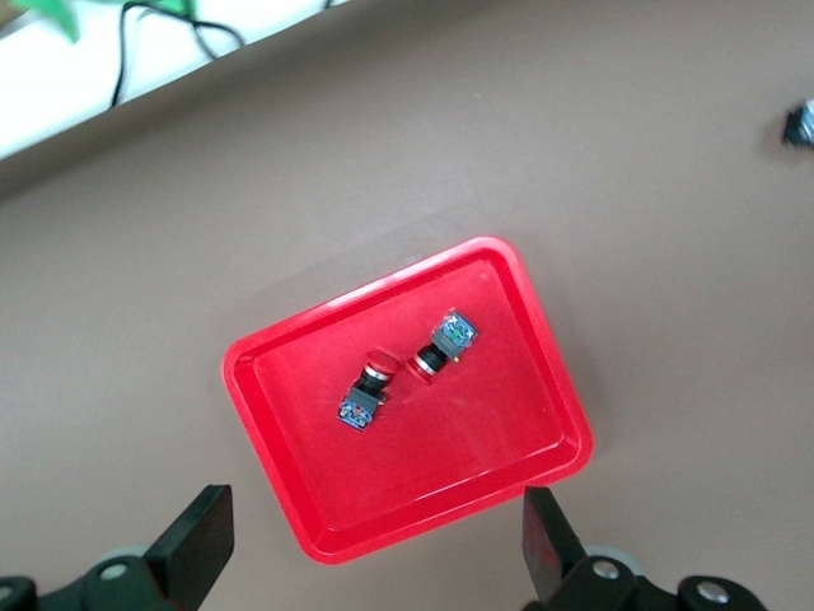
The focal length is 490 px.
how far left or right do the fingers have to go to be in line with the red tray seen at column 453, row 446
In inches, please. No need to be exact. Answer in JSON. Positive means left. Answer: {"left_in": -2}
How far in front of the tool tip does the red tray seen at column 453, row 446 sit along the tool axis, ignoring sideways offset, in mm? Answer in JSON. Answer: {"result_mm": 360}
